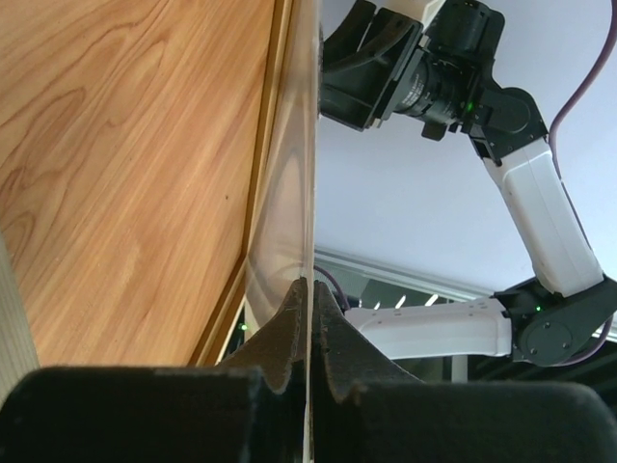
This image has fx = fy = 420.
As for point (x=534, y=350) and point (x=390, y=250), the farther away is point (x=390, y=250).
Point (x=41, y=163) is at a depth of 11 centimetres.
From the lens, point (x=233, y=233) is about 39 centimetres away.
In this image, the depth of point (x=211, y=92) is roughly 23 centimetres.
Seen from the camera, point (x=494, y=43) lies further off than point (x=101, y=134) by about 28 centimetres.
Measured point to point, point (x=390, y=250) and point (x=233, y=233) are 54 centimetres apart.
The segment joining point (x=494, y=43) and point (x=211, y=92) has a length of 32 centimetres.
